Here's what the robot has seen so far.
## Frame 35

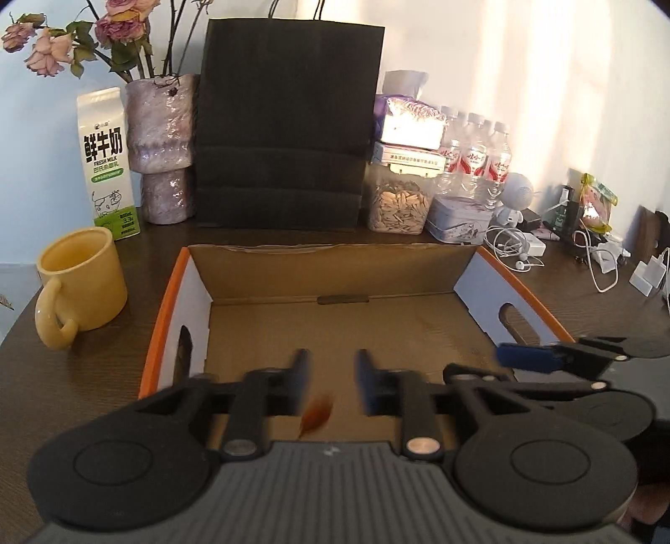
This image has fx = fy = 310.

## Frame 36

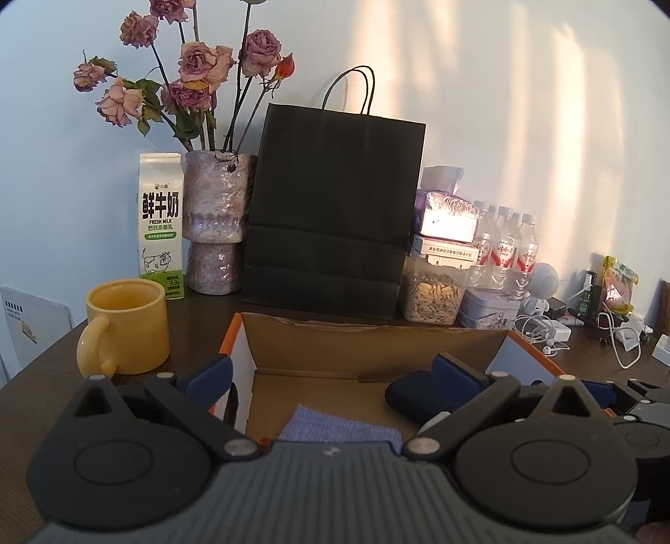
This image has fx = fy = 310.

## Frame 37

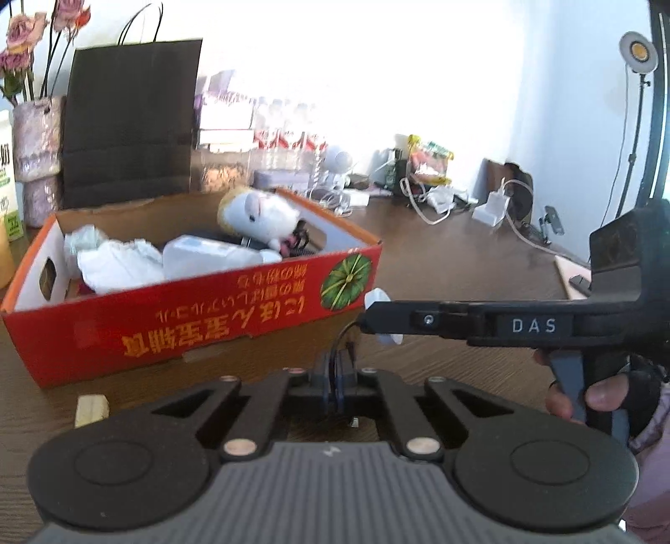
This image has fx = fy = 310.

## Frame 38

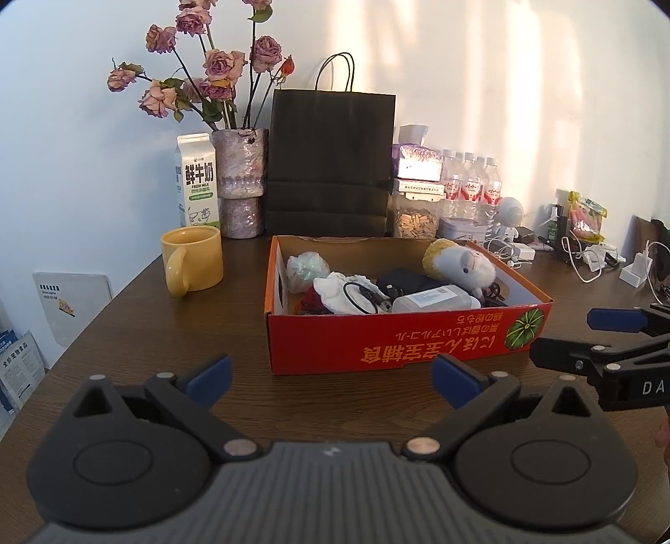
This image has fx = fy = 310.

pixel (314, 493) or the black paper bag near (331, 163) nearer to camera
Pixel (314, 493), I think.
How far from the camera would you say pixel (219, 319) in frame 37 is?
I'd estimate 22.5 cm.
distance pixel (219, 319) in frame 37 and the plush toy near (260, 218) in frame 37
Best guess: 11.6 cm.
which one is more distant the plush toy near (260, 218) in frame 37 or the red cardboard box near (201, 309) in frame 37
Probably the plush toy.
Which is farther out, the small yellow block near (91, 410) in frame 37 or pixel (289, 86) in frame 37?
Pixel (289, 86) in frame 37 is further away.
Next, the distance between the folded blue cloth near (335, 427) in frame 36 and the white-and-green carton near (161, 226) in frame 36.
Somewhere around 37.6 cm.
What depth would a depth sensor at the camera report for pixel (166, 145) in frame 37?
Depth: 46.5 cm.
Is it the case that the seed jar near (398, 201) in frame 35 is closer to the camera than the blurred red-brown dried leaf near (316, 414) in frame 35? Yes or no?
no
